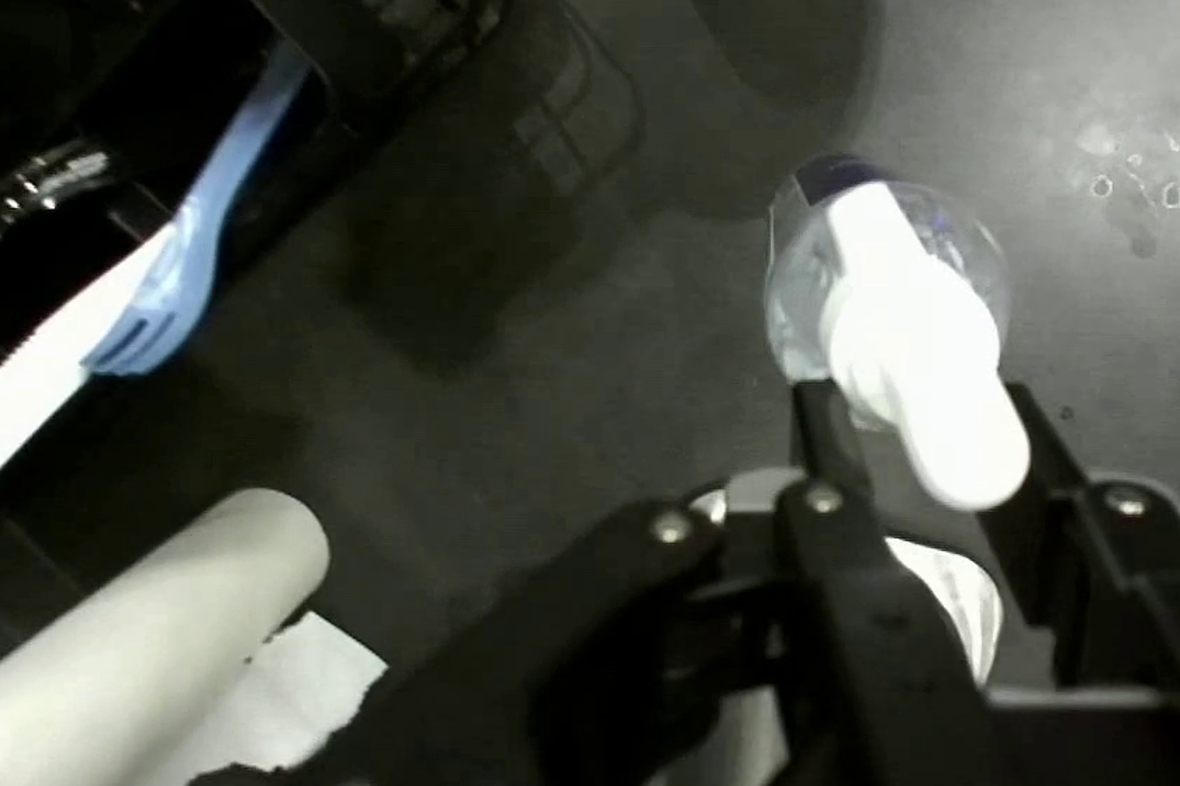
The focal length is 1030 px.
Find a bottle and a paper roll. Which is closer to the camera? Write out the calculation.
Bottle: at (889, 284), depth ≈ 17.7 cm
Paper roll: at (7, 769), depth ≈ 34.7 cm
Depths: 17.7 < 34.7
Closer to the camera: bottle
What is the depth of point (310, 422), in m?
0.522
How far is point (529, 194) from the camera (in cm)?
47.8
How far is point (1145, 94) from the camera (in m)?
0.437
